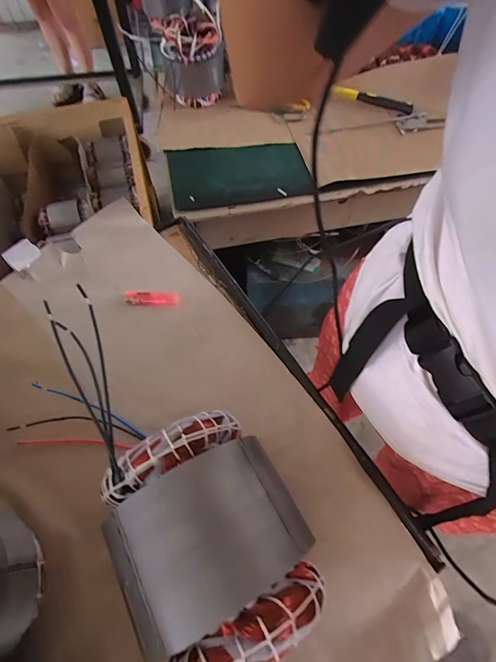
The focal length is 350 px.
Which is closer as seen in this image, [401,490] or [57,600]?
[57,600]

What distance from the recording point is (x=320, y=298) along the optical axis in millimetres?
1185

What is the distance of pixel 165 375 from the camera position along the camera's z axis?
1.545ft

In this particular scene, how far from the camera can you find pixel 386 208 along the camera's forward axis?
87.3cm

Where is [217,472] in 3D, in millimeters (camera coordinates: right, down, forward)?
(-24, 111, 272)

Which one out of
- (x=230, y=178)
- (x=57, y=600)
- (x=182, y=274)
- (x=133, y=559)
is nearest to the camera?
(x=133, y=559)

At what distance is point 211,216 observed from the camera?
28.98 inches

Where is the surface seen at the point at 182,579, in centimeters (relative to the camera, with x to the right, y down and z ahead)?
(-4.4, 16.7, 23.2)

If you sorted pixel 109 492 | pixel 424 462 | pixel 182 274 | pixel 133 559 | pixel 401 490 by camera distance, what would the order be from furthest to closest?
pixel 182 274 → pixel 401 490 → pixel 424 462 → pixel 109 492 → pixel 133 559

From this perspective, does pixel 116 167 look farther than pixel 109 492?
Yes

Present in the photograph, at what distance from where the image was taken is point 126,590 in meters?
0.254

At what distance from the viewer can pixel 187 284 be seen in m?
0.541

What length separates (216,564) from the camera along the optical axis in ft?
0.772

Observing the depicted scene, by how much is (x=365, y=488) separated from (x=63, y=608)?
34.1 cm

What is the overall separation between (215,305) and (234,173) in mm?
397

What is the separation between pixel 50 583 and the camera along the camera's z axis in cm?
36.0

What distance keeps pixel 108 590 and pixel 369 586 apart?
277 mm

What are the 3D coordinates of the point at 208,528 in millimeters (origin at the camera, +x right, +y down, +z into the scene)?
(-29, 142, 249)

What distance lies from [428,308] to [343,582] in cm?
28.6

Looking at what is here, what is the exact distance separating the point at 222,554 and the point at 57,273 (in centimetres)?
47.4

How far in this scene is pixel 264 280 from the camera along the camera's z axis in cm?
109.2

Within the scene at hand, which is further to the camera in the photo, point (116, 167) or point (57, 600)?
point (116, 167)

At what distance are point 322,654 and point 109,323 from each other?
0.450 meters
